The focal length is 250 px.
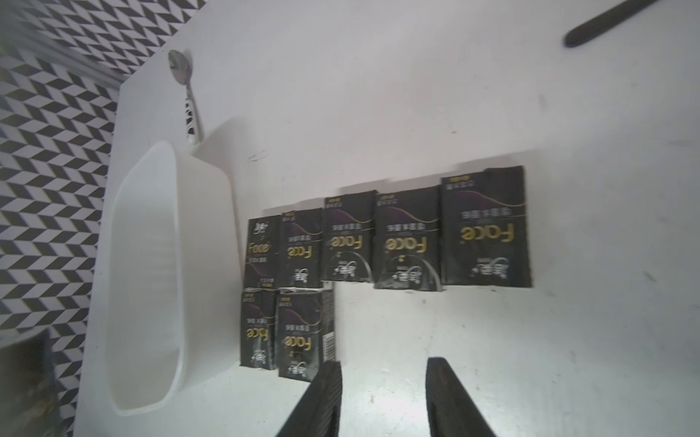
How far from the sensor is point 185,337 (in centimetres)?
18.8

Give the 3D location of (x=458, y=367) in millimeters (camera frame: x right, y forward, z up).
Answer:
(60, 151, -82)

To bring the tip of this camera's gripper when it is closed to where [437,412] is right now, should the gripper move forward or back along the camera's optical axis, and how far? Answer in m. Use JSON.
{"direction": "back", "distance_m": 0.020}

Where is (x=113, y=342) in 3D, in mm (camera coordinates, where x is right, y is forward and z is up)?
(-268, 264, -117)

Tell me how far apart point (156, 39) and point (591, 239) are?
2.325 ft

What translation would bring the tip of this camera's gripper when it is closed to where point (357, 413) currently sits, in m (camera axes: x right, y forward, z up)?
(-0.008, 0.086, -0.078)

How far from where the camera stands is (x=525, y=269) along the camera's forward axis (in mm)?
119

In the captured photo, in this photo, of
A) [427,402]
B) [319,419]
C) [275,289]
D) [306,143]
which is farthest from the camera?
[306,143]

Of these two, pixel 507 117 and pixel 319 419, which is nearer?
pixel 319 419

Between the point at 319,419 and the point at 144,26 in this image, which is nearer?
the point at 319,419

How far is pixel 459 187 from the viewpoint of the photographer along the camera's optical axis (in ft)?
0.453

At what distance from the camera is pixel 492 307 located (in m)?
0.145

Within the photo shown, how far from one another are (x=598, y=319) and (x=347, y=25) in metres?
0.272

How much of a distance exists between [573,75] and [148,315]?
0.456m

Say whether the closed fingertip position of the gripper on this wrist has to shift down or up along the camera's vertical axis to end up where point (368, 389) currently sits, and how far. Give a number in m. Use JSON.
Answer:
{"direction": "down", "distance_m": 0.061}

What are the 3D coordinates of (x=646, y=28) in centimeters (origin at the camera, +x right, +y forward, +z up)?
(14.7, 12.6, 9.5)

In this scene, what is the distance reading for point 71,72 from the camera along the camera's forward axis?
50.2 cm

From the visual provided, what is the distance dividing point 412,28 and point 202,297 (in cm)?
26.7

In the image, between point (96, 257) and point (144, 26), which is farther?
point (96, 257)

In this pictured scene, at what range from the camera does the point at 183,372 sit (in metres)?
0.190

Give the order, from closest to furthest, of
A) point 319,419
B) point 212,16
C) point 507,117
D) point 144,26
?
point 319,419 < point 507,117 < point 212,16 < point 144,26

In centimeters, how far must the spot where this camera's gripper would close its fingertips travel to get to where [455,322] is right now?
8.1

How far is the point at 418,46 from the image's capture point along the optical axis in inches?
7.37

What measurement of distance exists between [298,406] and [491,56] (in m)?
0.205

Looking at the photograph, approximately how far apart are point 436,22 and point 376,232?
155mm

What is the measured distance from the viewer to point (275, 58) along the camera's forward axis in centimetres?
27.1

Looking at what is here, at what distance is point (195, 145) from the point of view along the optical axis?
332 mm
